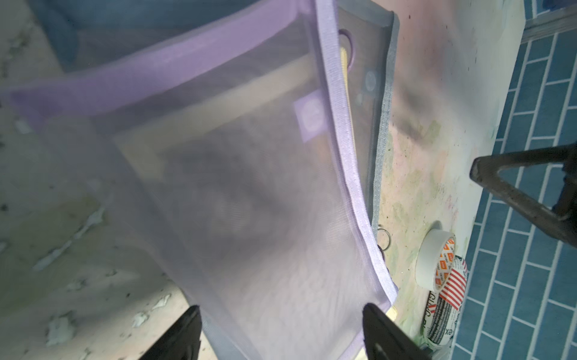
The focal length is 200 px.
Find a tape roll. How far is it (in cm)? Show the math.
Location: (435, 256)
Opposite edges: (426, 288), (443, 231)
Apparent span = √((443 − 426)² + (288 − 231)²) = 59 px
Actual span ≈ 8.7 cm
Distance from the camera = focal length × actual span ÷ apparent span = 200 × 8.7 ÷ 59 = 29.5 cm
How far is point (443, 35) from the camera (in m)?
0.245
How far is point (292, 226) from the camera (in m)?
0.137
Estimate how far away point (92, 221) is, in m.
0.086
